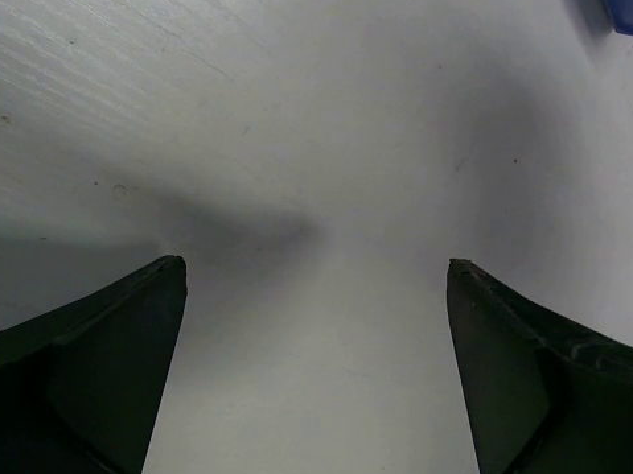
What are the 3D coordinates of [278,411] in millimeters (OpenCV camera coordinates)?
(-17, 78, 237)

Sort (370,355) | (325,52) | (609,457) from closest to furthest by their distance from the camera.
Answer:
(609,457)
(325,52)
(370,355)

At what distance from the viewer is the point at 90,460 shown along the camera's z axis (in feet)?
0.319

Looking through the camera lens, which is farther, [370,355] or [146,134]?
[370,355]

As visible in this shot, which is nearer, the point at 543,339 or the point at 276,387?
the point at 543,339

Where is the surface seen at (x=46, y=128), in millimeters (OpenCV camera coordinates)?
(-70, -28, 135)

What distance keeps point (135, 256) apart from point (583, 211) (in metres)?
0.261

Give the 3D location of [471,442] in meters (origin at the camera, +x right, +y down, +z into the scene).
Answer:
(0.109, 0.145, 0.367)

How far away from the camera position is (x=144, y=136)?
0.490 ft

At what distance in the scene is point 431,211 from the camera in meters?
0.232

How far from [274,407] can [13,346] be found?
16.3cm

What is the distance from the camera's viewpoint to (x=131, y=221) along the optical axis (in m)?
0.159

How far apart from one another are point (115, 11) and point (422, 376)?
0.237 meters

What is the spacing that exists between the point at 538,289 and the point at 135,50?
0.274 m

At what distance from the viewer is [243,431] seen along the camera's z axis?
0.231 m

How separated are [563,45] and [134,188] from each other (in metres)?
0.197

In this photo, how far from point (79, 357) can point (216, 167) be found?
3.37 inches

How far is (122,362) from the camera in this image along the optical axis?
110mm

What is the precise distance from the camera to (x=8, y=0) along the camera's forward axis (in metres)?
0.118

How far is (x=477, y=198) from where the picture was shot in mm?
246

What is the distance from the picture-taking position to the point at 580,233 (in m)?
0.317

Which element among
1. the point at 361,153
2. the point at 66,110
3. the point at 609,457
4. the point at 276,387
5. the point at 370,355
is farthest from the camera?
the point at 370,355

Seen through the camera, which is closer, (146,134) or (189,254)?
(146,134)
